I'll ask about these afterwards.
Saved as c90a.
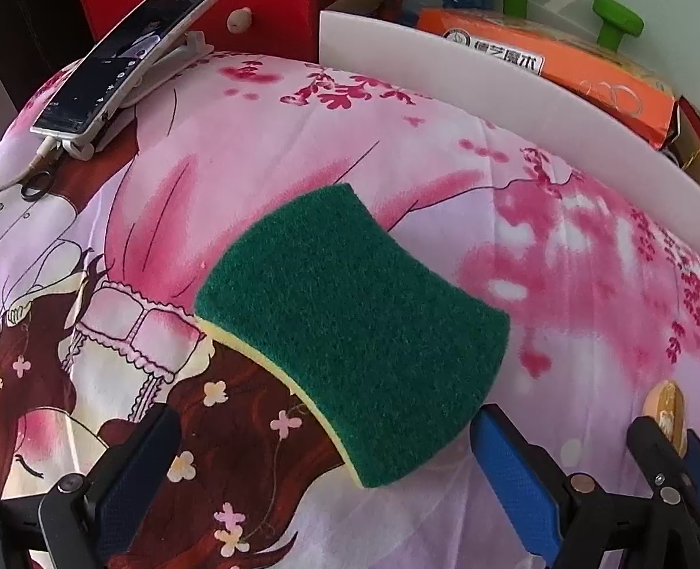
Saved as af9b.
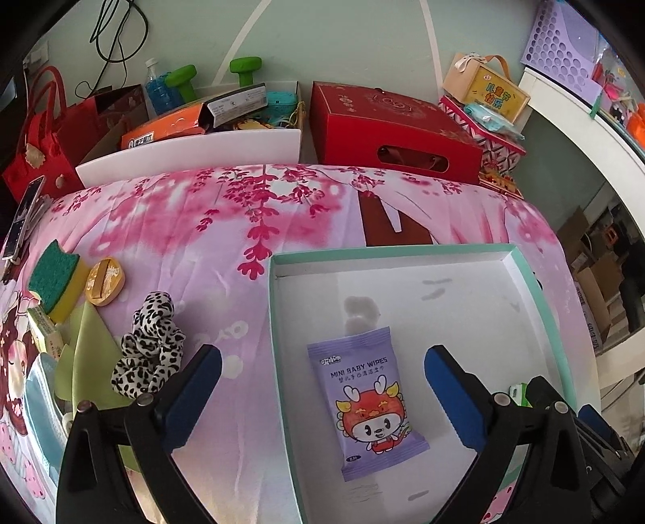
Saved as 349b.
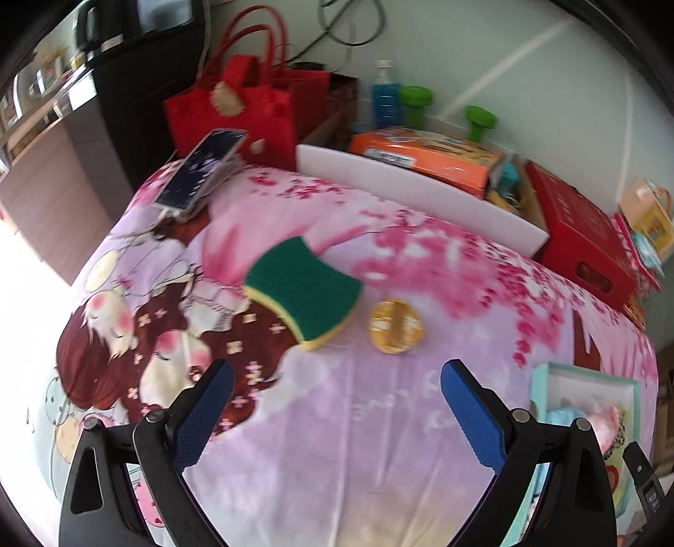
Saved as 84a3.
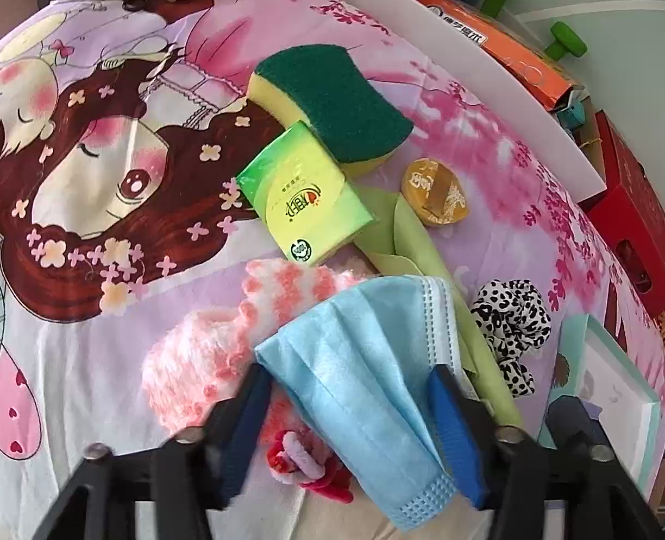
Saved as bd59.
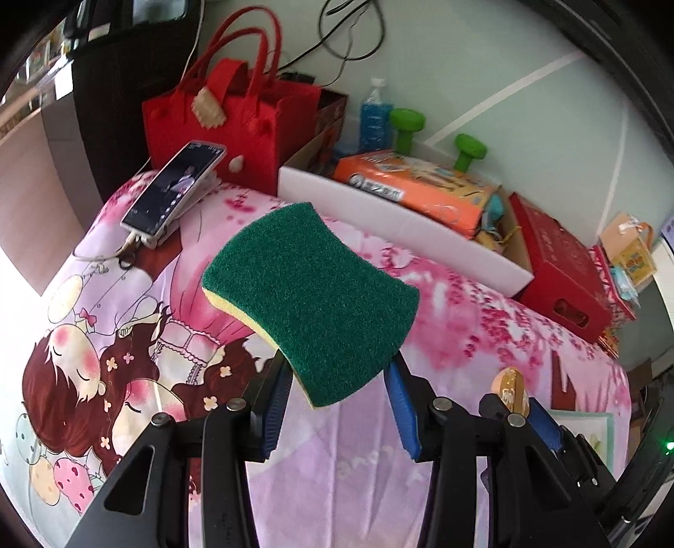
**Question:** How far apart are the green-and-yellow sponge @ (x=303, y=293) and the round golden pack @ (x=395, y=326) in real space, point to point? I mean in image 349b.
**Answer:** In the real scene, the green-and-yellow sponge @ (x=303, y=293) and the round golden pack @ (x=395, y=326) are separated by 0.09 m, point to point.

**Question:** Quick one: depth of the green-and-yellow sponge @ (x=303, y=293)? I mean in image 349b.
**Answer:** Measured from the camera, the green-and-yellow sponge @ (x=303, y=293) is 0.22 m away.

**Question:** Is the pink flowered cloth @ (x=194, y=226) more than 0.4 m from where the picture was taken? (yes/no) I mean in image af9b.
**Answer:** No.

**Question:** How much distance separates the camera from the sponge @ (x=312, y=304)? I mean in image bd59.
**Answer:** The photo places the sponge @ (x=312, y=304) at a depth of 0.11 m.

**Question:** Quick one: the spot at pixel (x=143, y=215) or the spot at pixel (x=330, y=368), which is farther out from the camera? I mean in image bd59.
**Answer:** Of the pair the spot at pixel (x=330, y=368) and the spot at pixel (x=143, y=215), the one farther out is the spot at pixel (x=143, y=215).

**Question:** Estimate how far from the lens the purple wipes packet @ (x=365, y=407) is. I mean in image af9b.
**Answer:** The distance between the camera and the purple wipes packet @ (x=365, y=407) comes out to 0.15 m.

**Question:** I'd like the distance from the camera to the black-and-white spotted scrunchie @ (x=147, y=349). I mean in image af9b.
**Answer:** The depth of the black-and-white spotted scrunchie @ (x=147, y=349) is 0.14 m.

